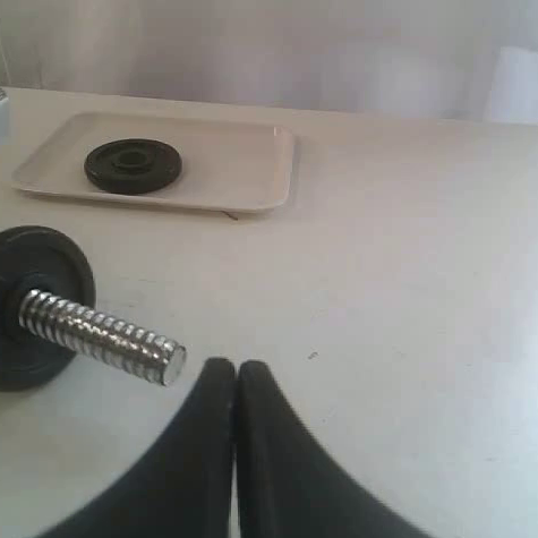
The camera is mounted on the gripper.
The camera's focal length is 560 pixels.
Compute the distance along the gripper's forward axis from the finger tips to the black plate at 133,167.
About 41.9 centimetres.
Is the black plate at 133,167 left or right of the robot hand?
Left.
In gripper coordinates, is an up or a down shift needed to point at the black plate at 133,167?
Down.
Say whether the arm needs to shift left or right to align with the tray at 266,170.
Right.
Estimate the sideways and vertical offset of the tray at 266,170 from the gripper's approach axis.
Right: 3.6 centimetres, down: 5.2 centimetres.
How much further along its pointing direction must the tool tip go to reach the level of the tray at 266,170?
About 44.2 centimetres.
